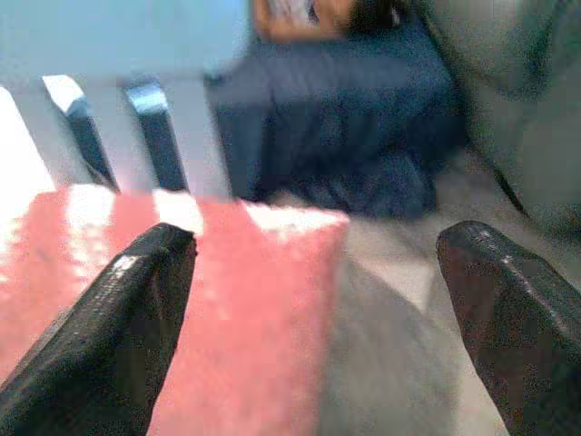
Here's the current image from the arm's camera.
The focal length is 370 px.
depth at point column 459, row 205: 80.4 cm.
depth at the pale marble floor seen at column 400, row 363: 59.5 cm.
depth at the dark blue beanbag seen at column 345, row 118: 78.3 cm.
